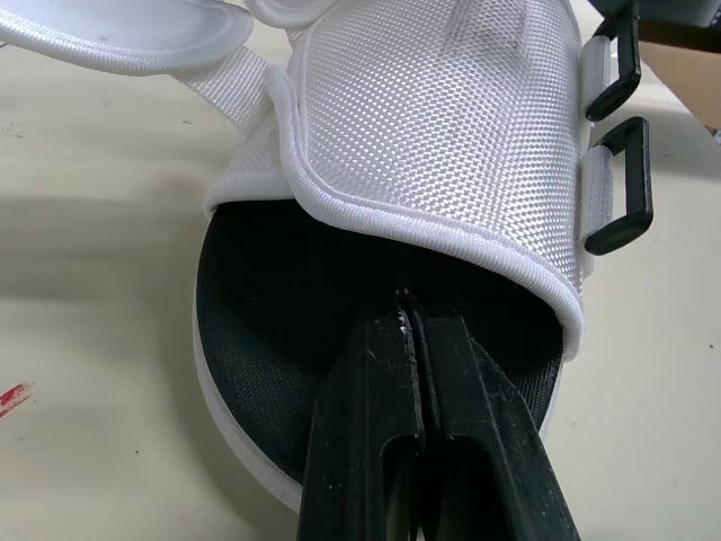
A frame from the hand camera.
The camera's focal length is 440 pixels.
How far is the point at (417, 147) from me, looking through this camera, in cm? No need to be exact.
Approx. 8 cm
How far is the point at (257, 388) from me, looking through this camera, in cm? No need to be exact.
Approx. 9 cm
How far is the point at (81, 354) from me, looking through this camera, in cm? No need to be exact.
Approx. 10 cm
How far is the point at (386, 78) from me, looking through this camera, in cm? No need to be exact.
Approx. 9 cm
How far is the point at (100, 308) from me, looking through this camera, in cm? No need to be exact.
Approx. 11 cm
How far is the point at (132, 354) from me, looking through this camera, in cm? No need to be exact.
Approx. 10 cm
